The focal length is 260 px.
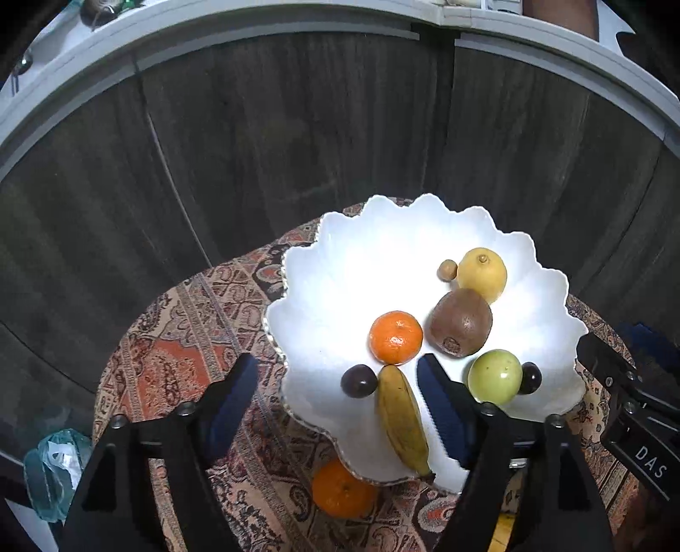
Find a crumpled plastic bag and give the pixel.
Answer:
[55,471]

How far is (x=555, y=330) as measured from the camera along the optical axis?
0.604 feet

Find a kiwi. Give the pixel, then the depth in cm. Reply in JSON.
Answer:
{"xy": [461, 322], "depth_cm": 19.2}

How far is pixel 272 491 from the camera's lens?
0.16m

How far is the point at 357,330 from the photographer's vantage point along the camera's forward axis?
0.780ft

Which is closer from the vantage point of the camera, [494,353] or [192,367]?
[494,353]

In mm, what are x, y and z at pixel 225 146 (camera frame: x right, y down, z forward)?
(-134, -170, 260)

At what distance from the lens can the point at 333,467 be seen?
0.15m

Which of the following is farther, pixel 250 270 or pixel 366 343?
pixel 250 270

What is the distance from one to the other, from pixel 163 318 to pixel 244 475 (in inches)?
8.00

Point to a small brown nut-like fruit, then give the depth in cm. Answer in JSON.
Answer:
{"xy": [447, 270], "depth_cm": 26.3}

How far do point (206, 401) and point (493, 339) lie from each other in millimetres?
253

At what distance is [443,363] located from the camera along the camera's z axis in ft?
0.71

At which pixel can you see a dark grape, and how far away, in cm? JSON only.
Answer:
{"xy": [359, 381], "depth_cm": 18.9}

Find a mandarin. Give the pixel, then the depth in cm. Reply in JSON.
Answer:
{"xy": [396, 337], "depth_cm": 20.1}

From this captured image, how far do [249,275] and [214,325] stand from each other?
0.07 metres

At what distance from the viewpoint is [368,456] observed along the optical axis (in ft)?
0.44

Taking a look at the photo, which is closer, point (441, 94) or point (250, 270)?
point (250, 270)

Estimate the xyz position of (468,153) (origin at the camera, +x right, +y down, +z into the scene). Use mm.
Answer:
(230, -234, 369)

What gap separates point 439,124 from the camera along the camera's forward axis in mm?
385

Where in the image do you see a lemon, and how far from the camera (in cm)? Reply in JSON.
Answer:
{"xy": [482, 274], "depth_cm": 21.2}

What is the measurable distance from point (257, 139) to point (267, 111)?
0.04 metres

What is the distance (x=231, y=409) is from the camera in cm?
7.8
